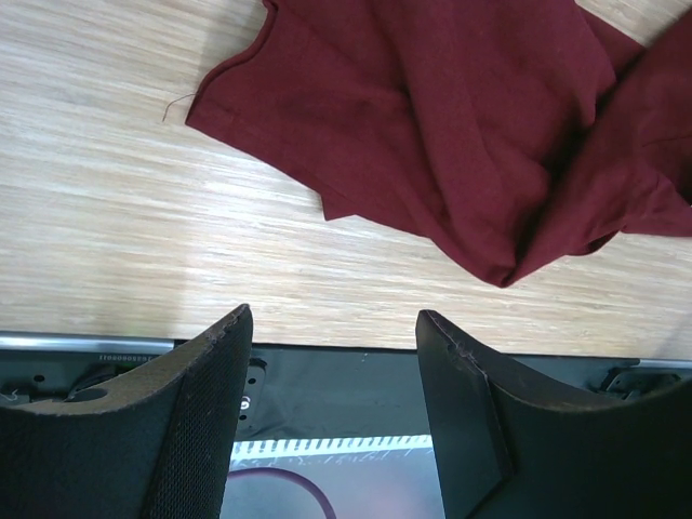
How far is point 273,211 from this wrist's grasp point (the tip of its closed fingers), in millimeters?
145

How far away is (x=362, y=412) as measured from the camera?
0.40 m

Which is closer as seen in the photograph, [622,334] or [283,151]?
[283,151]

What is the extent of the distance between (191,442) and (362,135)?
21.3 cm

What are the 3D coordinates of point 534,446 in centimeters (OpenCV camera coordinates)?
(2.7, 2.7, 6.1)

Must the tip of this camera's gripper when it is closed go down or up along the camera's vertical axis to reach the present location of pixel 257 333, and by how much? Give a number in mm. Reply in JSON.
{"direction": "down", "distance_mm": 36}

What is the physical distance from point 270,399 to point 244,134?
22.0cm

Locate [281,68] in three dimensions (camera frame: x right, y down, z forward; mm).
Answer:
(-36, -106, 232)

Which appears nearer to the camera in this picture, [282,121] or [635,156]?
[282,121]

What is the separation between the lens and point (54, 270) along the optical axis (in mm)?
255

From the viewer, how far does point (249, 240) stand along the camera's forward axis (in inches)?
11.14

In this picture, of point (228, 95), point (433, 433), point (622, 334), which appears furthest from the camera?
point (622, 334)

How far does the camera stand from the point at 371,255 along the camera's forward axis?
318mm

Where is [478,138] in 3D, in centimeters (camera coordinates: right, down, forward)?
(8.1, -7.6, 26.0)

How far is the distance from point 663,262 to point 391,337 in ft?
0.97

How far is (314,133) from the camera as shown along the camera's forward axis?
0.26m

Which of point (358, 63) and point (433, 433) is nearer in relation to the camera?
point (433, 433)

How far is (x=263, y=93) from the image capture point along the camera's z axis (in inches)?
9.33

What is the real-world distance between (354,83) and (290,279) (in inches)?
5.49

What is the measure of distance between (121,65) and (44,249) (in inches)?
4.60

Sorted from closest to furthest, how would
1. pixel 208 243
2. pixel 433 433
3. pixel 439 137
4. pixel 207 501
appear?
pixel 207 501 → pixel 433 433 → pixel 439 137 → pixel 208 243

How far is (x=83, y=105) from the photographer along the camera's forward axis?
8.58 inches

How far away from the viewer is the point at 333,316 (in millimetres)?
337

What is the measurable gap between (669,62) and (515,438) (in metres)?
0.32

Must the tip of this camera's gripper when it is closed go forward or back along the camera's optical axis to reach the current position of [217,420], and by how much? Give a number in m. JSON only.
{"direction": "back", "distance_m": 0.044}

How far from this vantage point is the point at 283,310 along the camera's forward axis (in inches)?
12.59

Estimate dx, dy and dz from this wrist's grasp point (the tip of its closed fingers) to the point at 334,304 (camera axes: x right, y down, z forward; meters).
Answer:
(-0.006, 0.015, 0.182)
